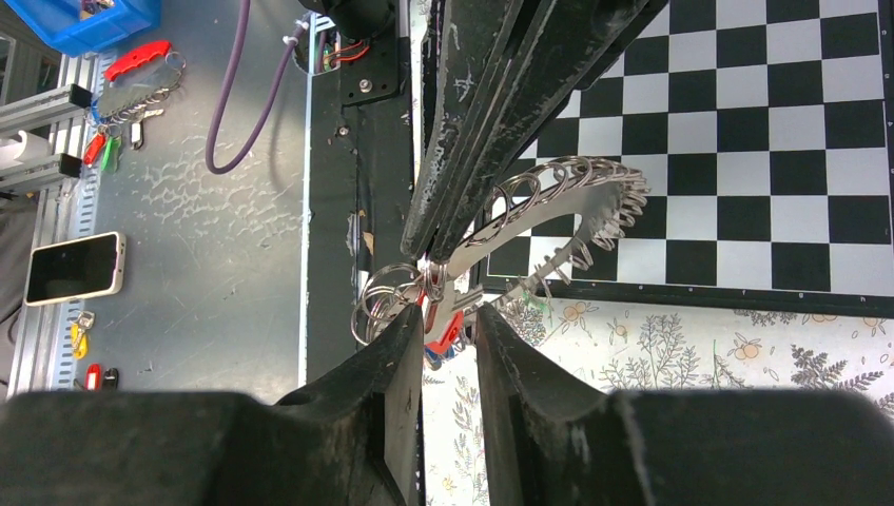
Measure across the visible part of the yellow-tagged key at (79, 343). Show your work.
Actual span ≈ 4.3 cm
Endpoints: (78, 324), (80, 358)
Span in pixels = √((80 - 78)² + (358 - 324)²) = 34 px
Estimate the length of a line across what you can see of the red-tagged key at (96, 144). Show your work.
Actual span ≈ 4.8 cm
Endpoints: (85, 162), (103, 134)
Span in pixels = √((103 - 85)² + (162 - 134)²) = 33 px
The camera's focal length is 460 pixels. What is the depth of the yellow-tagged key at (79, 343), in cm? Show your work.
Depth = focal length × actual span / span in pixels = 460 × 4.3 / 34 = 58.2 cm
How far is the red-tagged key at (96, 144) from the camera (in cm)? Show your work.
Depth = focal length × actual span / span in pixels = 460 × 4.8 / 33 = 66.9 cm
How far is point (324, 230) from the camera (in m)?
0.483
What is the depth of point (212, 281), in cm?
51.9
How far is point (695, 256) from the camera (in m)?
0.347
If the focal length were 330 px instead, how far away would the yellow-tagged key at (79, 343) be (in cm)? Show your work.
Depth = focal length × actual span / span in pixels = 330 × 4.3 / 34 = 41.7 cm
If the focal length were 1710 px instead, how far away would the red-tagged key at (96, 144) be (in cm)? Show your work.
Depth = focal length × actual span / span in pixels = 1710 × 4.8 / 33 = 248.7 cm
